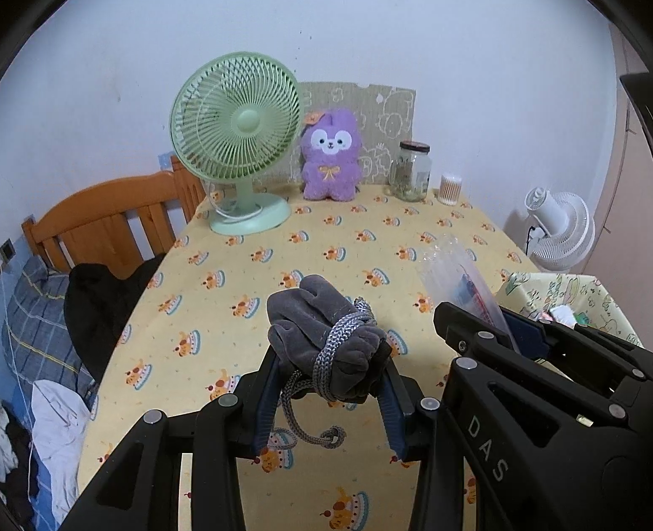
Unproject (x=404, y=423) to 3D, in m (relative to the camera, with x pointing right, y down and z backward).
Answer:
(0.023, 0.045, -0.062)

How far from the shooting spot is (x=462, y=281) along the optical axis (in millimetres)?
130

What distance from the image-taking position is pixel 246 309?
0.31m

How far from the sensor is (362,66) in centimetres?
48.8

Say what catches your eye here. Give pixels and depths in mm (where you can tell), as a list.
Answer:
- packet (459, 277): 132 mm
- green desk fan (235, 134): 319 mm
- yellow tablecloth (282, 277): 362 mm
- purple plush toy (330, 159): 532 mm
- glass jar (412, 172)

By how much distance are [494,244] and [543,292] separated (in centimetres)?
25.9

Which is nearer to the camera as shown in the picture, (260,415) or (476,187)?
(260,415)

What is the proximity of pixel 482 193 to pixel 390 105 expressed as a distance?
16.14 inches

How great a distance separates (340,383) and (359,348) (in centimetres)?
1.5

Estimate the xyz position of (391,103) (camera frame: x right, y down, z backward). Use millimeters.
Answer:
(163, -414, -549)

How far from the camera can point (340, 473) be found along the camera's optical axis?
159mm

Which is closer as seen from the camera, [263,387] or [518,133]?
[263,387]

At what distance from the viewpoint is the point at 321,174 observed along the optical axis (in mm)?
546

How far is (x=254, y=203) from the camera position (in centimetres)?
50.8

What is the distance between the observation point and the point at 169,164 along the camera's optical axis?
0.56 metres

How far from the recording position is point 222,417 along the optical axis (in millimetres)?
63

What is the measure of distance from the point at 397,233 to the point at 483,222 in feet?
0.81

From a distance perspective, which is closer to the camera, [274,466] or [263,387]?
[263,387]
